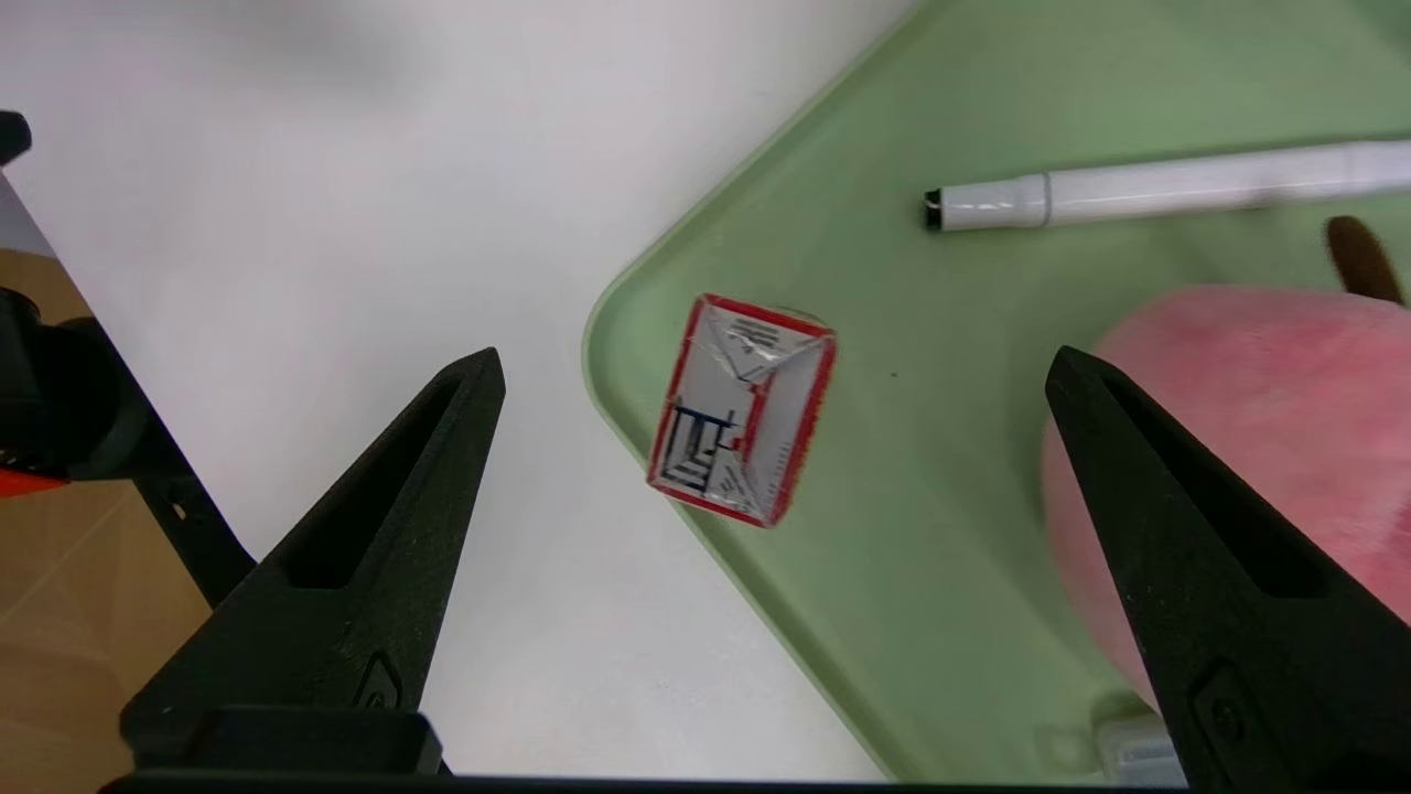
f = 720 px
Prompt: What would you say the width of the small red drink carton is (centimetres)? Format: JSON
Response: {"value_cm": 3.5}

Prompt: Please compute the straight-line distance between the white marker at (1158, 188) and the small red drink carton at (742, 409). Answer in centimetres. Format: JSON
Response: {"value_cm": 15.5}

Prompt: Is the small red drink carton or the white marker the nearer one? Format: JSON
Response: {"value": "small red drink carton"}

Prompt: how long is the small red drink carton actually, not in the image
Answer in centimetres. Format: JSON
Response: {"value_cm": 4.9}

